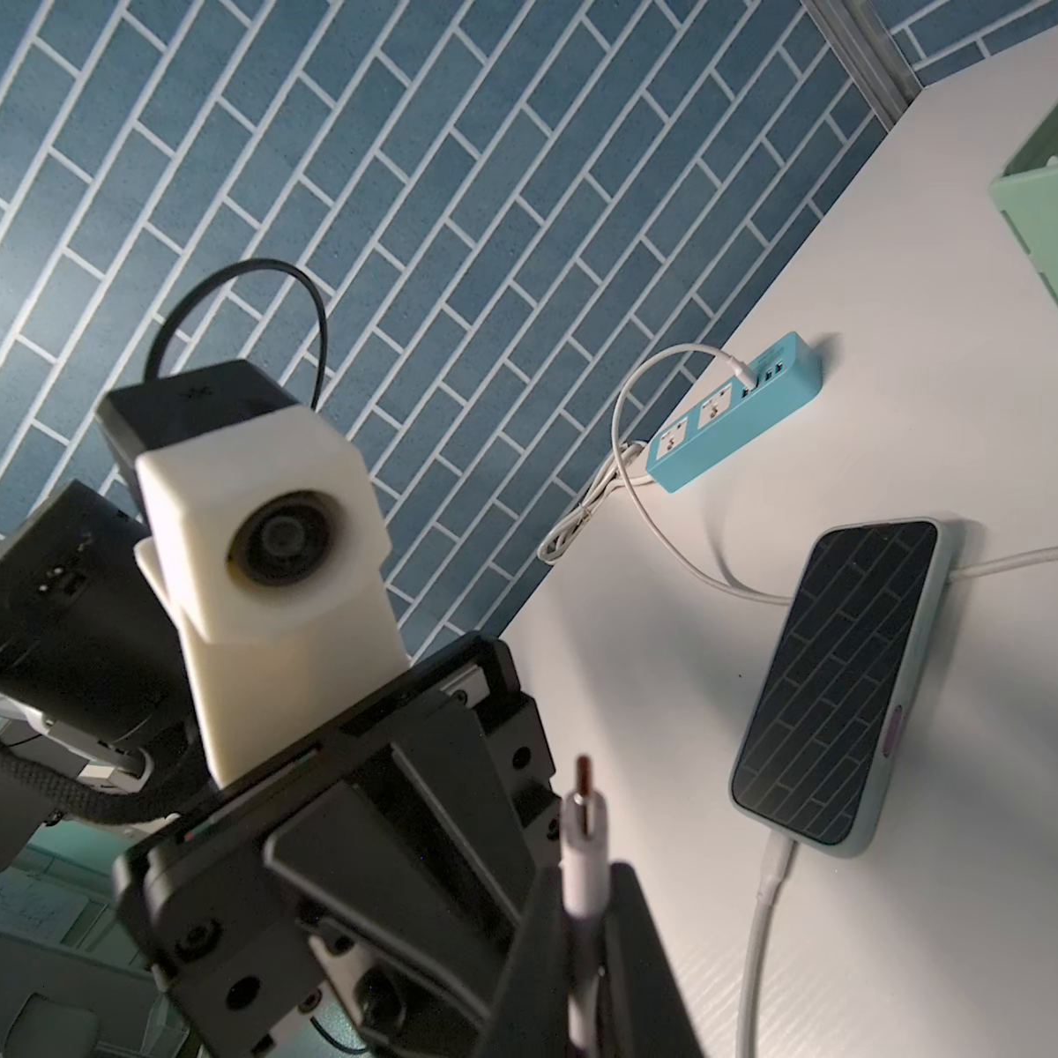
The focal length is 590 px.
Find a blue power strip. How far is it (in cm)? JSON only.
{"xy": [735, 413], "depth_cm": 46.4}
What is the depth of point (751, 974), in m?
0.24
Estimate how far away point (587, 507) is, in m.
0.71
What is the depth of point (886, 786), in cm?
24.0
